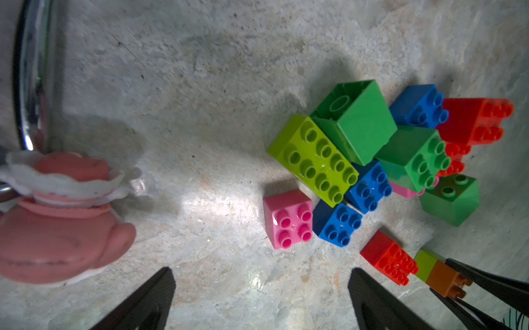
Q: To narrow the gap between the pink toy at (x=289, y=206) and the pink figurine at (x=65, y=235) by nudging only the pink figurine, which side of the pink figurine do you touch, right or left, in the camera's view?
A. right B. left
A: B
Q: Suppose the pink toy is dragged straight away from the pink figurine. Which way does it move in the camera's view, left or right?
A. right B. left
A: A
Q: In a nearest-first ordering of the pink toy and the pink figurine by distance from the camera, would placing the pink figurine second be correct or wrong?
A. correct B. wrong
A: B
